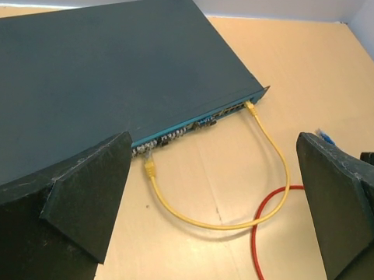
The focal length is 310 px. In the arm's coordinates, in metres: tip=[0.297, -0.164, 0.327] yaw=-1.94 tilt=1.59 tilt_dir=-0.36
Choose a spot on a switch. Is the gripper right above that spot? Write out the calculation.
Switch: at (92, 77)
Going straight down, the gripper lands at: (139, 271)
Offset right in the picture ≈ -0.122 m
Offset up in the picture ≈ 0.249 m
Picture right, in the arm's axes = (cos(yaw), sin(yaw)) = (cos(-1.94), sin(-1.94)) = (-0.361, -0.933)
Picture up, in the arm's axes = (-sin(yaw), cos(yaw)) = (0.933, -0.361)
Move = offset right * picture right + offset up * picture up = -0.122 * (-0.361, -0.933) + 0.249 * (0.933, -0.361) = (0.276, 0.024) m
Goal = tip + move = (0.297, -0.164) + (0.276, 0.024) = (0.573, -0.140) m
Distance to move = sqrt(0.276^2 + 0.024^2) = 0.277 m
Lined up (within 0.02 m)? 0.277 >= 0.02, so no
